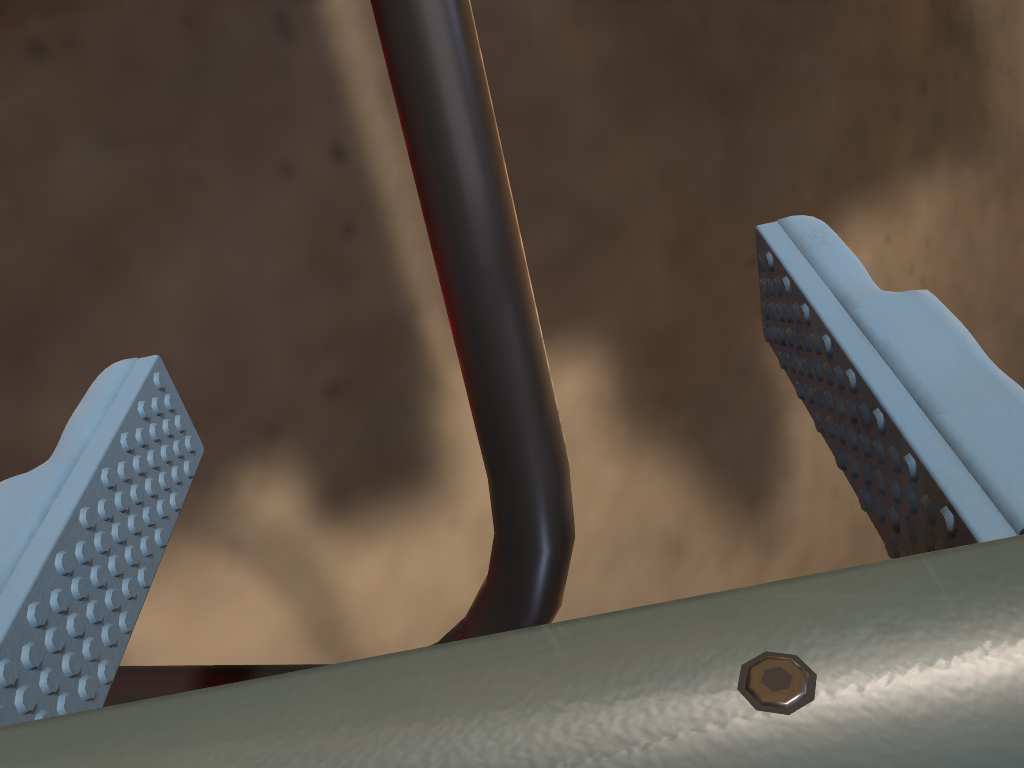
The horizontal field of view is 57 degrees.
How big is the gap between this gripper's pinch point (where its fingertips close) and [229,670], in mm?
143

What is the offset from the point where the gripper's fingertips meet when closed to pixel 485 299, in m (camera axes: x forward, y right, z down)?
(0.026, 0.003, -0.009)

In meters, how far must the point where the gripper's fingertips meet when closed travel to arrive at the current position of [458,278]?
0.030

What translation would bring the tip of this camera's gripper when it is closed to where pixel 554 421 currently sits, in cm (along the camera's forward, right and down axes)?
(3.8, 1.6, 1.4)

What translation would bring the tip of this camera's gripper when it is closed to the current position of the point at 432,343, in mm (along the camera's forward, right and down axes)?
(925, -84, -40)

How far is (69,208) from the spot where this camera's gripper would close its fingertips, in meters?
0.796

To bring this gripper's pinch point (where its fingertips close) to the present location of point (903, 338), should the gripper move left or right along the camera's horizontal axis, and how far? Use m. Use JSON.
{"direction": "right", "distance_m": 0.053}

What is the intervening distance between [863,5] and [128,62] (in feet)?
3.865

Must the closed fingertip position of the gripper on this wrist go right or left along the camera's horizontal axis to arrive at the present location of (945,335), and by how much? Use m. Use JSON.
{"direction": "right", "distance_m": 0.058}

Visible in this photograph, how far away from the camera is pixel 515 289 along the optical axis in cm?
18.0

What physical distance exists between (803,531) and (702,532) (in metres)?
0.256

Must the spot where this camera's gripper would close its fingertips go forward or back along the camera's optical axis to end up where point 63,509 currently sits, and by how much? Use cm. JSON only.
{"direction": "back", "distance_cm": 3.5}

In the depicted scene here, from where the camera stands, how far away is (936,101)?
5.490 ft

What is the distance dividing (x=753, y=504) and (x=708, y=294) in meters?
0.353

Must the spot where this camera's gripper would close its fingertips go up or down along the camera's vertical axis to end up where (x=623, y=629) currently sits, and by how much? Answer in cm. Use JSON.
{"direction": "down", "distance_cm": 2.4}

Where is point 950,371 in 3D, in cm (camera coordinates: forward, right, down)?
(10.2, 4.8, -0.1)

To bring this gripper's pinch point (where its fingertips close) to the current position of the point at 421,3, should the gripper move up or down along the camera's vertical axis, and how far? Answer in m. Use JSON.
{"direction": "up", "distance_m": 0.060}

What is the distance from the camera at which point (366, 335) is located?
102.5cm

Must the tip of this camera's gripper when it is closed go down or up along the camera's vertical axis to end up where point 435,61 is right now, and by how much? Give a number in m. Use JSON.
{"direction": "up", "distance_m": 0.051}

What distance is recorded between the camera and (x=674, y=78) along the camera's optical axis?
127.0 centimetres
